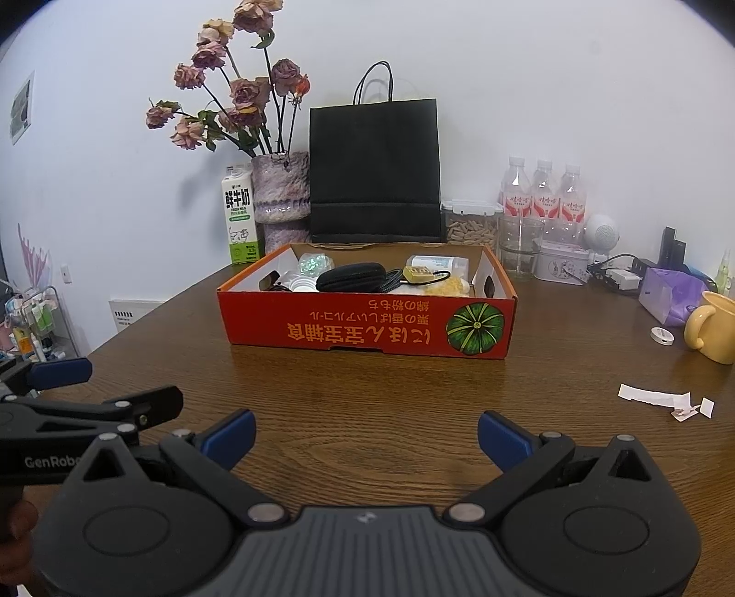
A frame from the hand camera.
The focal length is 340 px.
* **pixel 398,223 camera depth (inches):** 24.7
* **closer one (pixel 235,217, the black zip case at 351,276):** black zip case at 351,276
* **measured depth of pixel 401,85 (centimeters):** 59.3
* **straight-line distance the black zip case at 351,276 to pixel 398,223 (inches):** 13.2
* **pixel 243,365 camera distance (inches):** 14.2
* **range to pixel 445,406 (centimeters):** 28.9
